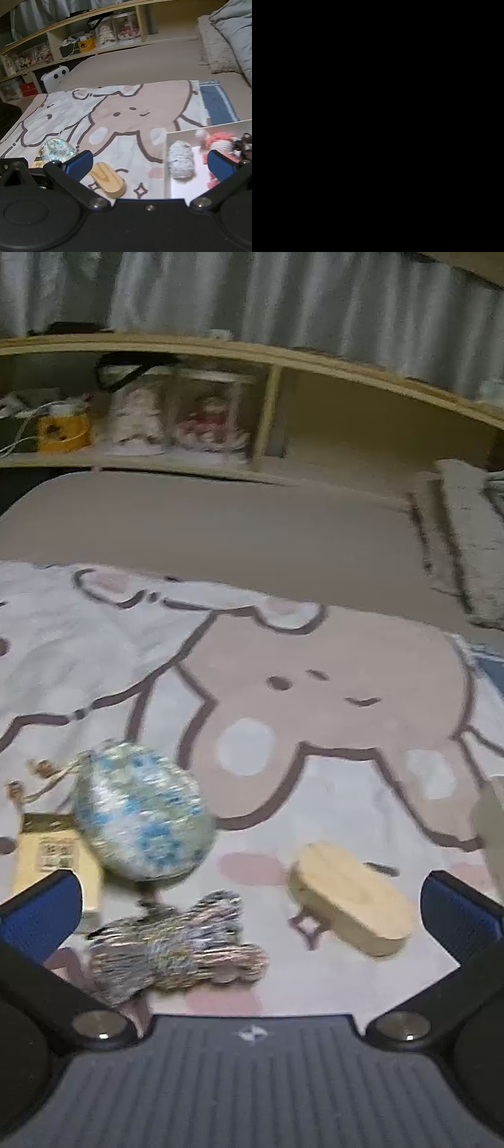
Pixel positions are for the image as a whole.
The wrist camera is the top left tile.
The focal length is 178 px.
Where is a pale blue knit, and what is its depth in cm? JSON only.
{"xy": [181, 163], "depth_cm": 30.7}
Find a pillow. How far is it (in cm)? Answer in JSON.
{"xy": [216, 54], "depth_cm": 70.3}
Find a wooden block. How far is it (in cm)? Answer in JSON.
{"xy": [108, 177], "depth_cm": 32.8}
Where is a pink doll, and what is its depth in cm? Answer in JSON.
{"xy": [218, 145], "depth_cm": 31.1}
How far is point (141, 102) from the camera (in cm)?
56.4
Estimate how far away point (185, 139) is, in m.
0.366
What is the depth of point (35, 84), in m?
1.347
